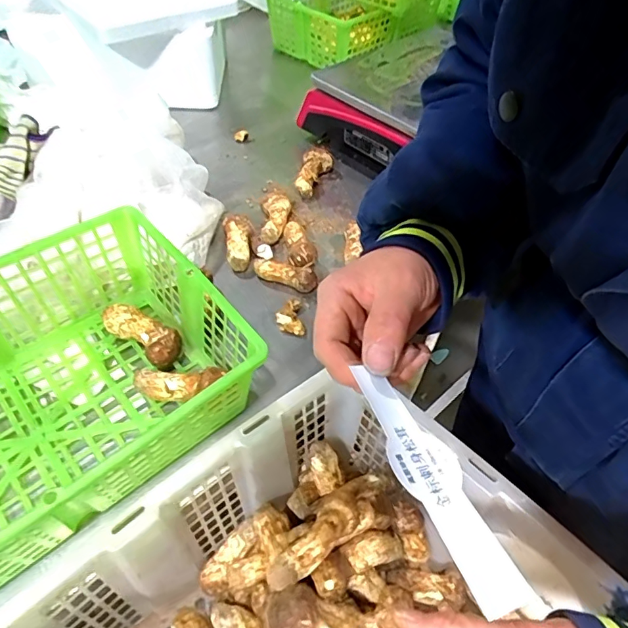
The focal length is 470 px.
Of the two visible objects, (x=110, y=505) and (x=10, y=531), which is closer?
(x=10, y=531)

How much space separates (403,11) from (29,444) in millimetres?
837

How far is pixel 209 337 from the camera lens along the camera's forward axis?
1.443ft

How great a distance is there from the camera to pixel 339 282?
0.947 feet

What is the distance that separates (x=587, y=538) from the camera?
1.362 ft

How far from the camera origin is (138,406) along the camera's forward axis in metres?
0.433

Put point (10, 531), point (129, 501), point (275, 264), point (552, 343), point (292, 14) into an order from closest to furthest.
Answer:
1. point (10, 531)
2. point (552, 343)
3. point (129, 501)
4. point (275, 264)
5. point (292, 14)

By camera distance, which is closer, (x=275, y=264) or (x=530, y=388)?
(x=530, y=388)

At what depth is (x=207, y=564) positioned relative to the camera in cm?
45.0

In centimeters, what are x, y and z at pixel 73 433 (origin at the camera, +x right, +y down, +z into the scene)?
(-20.7, 10.3, 40.6)

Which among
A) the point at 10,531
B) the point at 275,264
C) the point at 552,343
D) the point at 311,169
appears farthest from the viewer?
the point at 311,169

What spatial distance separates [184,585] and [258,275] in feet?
1.043

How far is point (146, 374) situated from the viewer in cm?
42.0

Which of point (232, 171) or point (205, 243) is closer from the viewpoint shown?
point (205, 243)

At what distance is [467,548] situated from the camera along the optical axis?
188 mm

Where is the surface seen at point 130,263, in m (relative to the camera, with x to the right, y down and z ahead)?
(-0.185, -0.051, 0.476)

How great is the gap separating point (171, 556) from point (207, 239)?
1.083 feet

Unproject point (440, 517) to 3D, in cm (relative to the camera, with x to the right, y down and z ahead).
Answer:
(5.3, 8.5, 19.7)

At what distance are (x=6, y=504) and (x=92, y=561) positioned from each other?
94 millimetres

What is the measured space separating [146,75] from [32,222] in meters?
0.326

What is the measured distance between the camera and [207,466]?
15.12 inches

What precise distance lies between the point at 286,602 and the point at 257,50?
39.53 inches

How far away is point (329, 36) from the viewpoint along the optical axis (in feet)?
2.774
